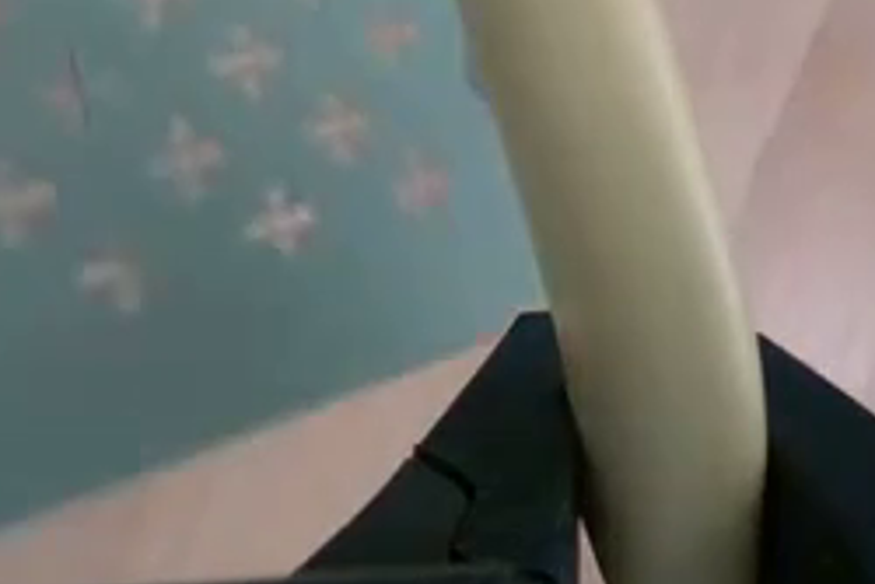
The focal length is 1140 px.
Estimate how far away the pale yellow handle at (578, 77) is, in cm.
6.2
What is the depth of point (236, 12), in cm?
26.4
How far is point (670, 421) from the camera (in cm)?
6.5
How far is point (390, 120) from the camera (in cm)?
29.0
